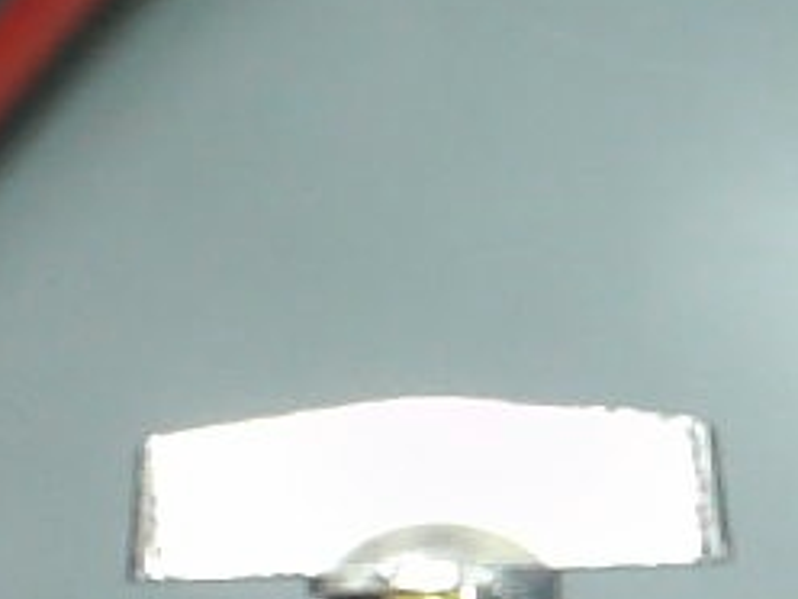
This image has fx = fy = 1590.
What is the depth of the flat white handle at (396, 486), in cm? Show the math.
True span ~ 8.2 cm
Opposite edges: (138, 494), (717, 478)
Apparent span = sqrt((717 - 138)**2 + (494 - 478)**2) = 579 px
Distance from the camera = focal length * true span / apparent span = 1590 * 8.2 / 579 = 22.5 cm
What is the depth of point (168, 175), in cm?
139.2
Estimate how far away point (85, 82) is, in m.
1.423
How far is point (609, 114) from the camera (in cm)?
141.5
